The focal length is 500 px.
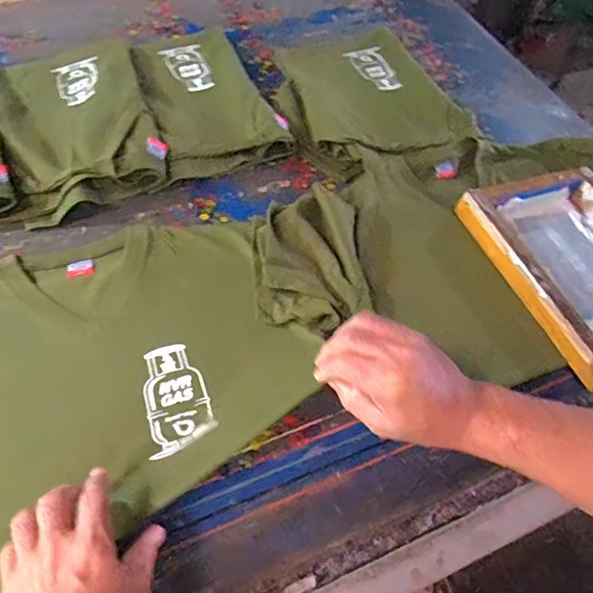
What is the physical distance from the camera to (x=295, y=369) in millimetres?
601

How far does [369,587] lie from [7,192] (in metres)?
0.63

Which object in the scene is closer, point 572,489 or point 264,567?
point 572,489

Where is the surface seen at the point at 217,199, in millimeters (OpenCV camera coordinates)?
(-115, -142, 733)

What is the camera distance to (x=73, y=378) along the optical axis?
57.2 centimetres

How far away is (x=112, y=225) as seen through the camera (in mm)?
686

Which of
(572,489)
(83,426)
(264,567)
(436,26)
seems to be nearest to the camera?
(572,489)

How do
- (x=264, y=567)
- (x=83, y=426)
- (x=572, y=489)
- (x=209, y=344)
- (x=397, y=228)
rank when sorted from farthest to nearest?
(x=397, y=228)
(x=209, y=344)
(x=83, y=426)
(x=264, y=567)
(x=572, y=489)

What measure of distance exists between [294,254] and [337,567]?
0.37 metres

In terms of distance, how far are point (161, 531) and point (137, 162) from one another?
472 mm

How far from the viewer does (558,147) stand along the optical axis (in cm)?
86.1

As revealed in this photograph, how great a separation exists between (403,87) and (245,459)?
0.72 m

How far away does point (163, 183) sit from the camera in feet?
2.32

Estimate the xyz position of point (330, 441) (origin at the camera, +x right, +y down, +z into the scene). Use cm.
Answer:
(3.6, 15.8, 54.4)

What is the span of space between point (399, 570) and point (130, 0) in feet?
3.61

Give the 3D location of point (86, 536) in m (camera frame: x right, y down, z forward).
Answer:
(-0.164, 0.187, 0.391)

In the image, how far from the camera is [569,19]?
1802 mm

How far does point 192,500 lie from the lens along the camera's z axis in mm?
500

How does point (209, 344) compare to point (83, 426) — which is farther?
point (209, 344)

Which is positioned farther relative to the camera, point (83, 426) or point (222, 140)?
point (222, 140)

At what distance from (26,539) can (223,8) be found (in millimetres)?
986

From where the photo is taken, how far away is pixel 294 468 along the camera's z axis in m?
0.53

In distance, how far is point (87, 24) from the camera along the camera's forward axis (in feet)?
3.11
